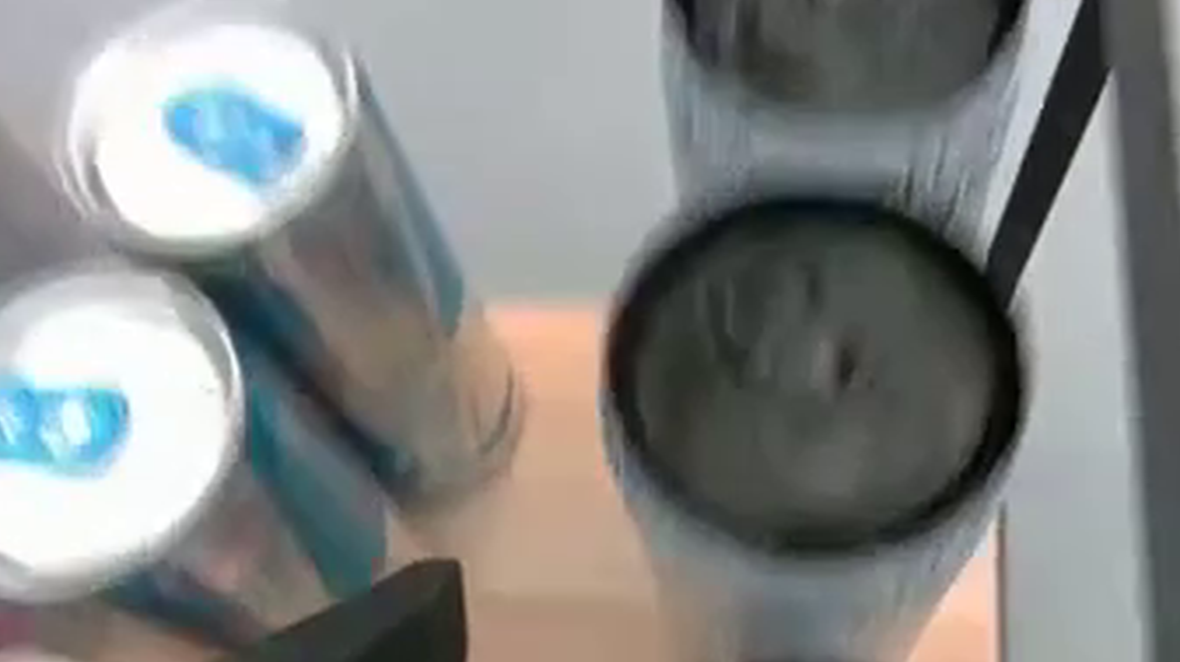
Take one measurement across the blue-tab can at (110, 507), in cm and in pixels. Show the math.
Actual size ≈ 5.0 cm
Endpoints: (12, 598), (267, 363)
Size in the image = √((267 - 12)² + (598 - 363)²) = 347 px
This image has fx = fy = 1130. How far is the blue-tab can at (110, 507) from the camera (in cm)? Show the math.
Distance = focal length · actual size / size in the image = 1130 · 5.0 / 347 = 16.3 cm
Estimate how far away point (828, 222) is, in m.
0.15
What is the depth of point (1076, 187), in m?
0.38
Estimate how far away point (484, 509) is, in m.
0.30
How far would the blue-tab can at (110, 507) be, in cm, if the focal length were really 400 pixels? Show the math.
Distance = focal length · actual size / size in the image = 400 · 5.0 / 347 = 5.8 cm
